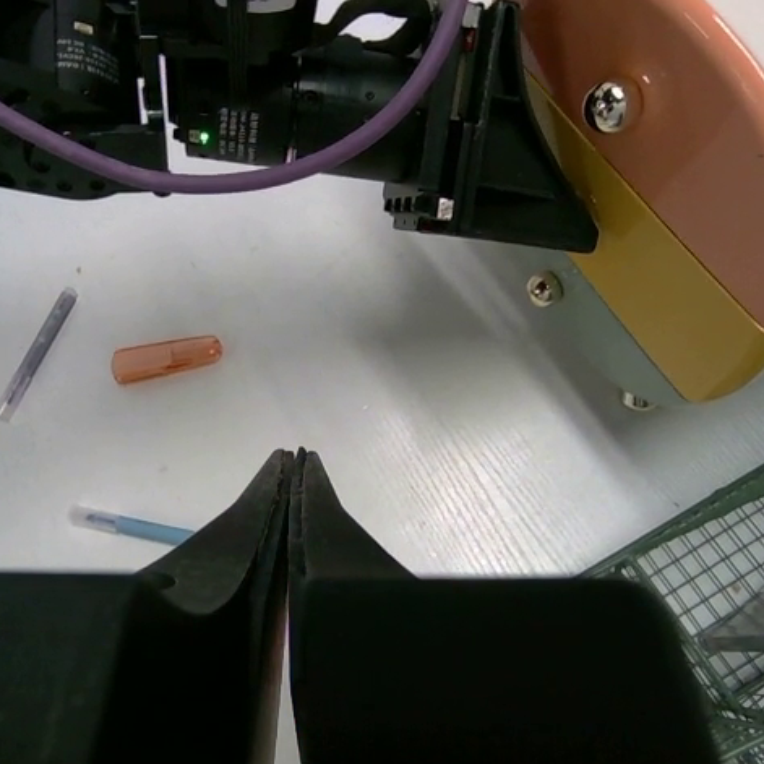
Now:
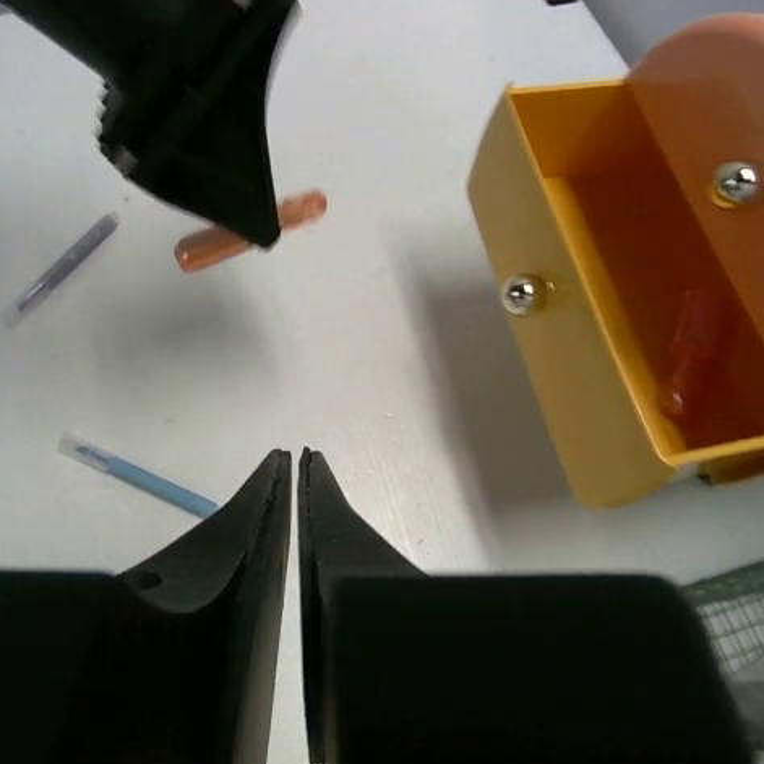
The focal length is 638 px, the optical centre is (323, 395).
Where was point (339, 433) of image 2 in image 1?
[322, 439]
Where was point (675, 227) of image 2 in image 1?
hidden
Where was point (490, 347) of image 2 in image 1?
[452, 313]
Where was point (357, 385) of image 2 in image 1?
[329, 387]
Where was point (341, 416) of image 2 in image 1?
[320, 421]
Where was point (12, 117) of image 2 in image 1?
out of view
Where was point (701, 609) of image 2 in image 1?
[724, 523]
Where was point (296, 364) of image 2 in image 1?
[266, 382]
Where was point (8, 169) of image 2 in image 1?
out of view
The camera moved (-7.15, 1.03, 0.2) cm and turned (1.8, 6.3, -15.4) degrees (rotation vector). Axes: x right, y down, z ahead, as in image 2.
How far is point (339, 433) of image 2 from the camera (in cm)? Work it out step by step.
In image 1: (322, 439)
Lens distortion: small
With the camera's turn undone = (322, 439) rotated by (-1.8, -6.3, 15.4) degrees = (238, 448)
Disparity in x = 238 − 339 = -101 px
Pixels from centre = 238 − 323 = -85 px
Depth = (focal length × move right − pixels from centre × move ahead) / disparity = (638 × (-7.15) − (-85) × 0.2) / (-101) = (-4561.7 − (-17)) / (-101) = -4544.7 / (-101) = 45.0 cm
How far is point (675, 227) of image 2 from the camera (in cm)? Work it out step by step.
In image 1: hidden, so can't triangulate
Estimated depth ≈ 38.8 cm
